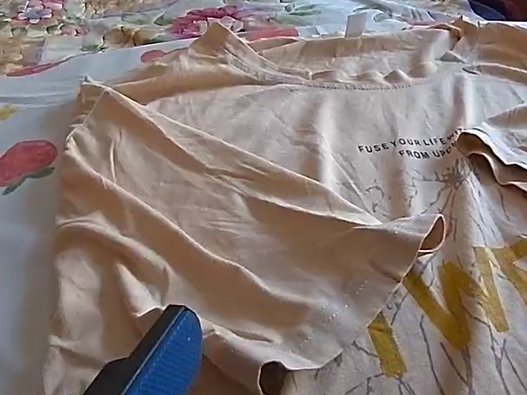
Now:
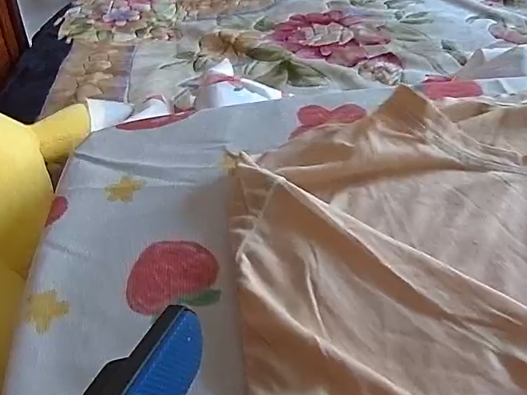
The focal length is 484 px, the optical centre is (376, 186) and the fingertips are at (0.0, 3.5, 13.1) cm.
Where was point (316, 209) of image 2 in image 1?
[129, 106]
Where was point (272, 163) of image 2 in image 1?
[109, 83]
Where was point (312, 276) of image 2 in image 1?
[115, 148]
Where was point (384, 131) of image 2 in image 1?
[192, 54]
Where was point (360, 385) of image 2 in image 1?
[125, 208]
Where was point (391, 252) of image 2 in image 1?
[176, 131]
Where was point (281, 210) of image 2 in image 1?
[105, 109]
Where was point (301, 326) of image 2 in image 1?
[96, 173]
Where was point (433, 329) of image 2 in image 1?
[195, 180]
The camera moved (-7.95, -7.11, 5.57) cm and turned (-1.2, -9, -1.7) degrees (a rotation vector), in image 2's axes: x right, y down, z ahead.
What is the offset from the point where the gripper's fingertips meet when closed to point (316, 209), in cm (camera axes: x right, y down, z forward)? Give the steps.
Same point in image 1: (129, 106)
Lens distortion: too large to triangulate
Depth by eye ≈ 23.1 cm
Right of the camera = (x - centre x) × depth / focal length = (316 - 376) × 23.1 / 484 = -2.9 cm
Down from the camera = (y - centre y) × depth / focal length = (209 - 186) × 23.1 / 484 = 1.1 cm
From the fingertips = (right, down, depth) - fingertips = (-2.9, 1.1, 23.1) - (0.0, 3.5, 13.1) = (-2.9, -2.4, 10.0) cm
If I closed now, would that point be between the fingertips? no
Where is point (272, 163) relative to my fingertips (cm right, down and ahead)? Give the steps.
Same point in image 1: (109, 83)
Lens distortion: too large to triangulate
Depth by eye ≈ 27.0 cm
Right of the camera ≈ -6.0 cm
Down from the camera ≈ -1.3 cm
From the fingertips = (right, down, depth) - fingertips = (-6.0, -1.3, 27.0) - (0.0, 3.5, 13.1) = (-6.0, -4.8, 13.9) cm
If I closed now, would that point be between the fingertips? no
